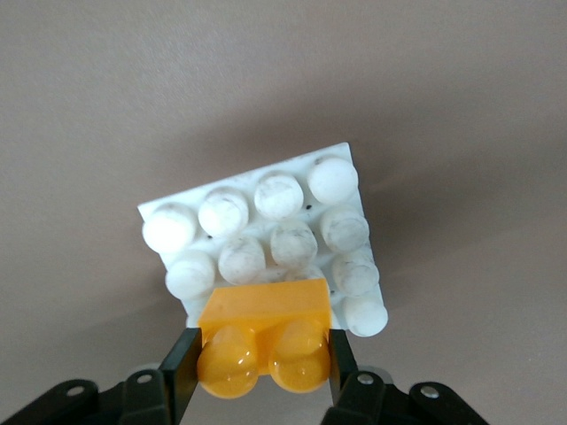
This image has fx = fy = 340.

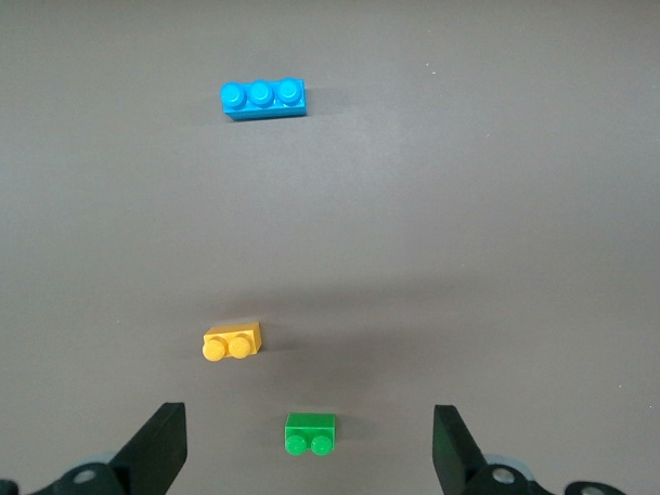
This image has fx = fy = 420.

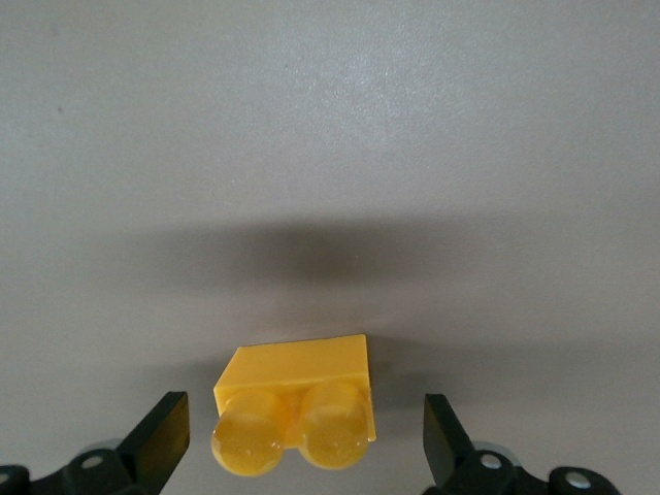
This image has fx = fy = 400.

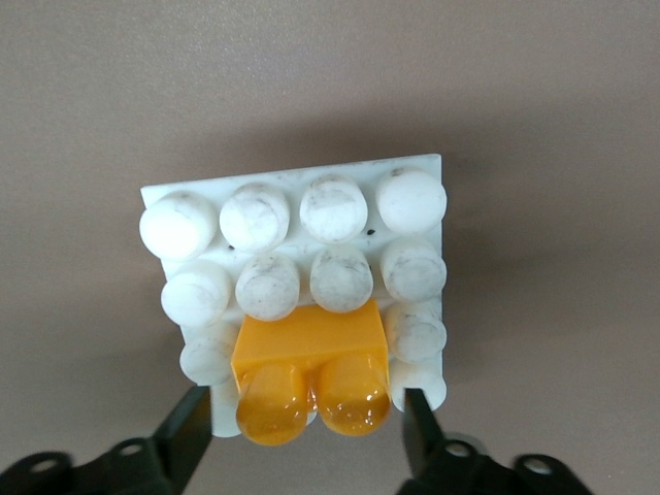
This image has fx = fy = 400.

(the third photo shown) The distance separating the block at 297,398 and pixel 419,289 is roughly 0.072 m.
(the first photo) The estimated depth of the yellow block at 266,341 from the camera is 0.151 m.
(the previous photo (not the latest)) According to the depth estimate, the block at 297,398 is 0.153 m from the camera.
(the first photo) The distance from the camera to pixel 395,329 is 0.255 m.
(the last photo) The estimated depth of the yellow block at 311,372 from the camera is 0.157 m.
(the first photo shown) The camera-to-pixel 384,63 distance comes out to 0.194 m.
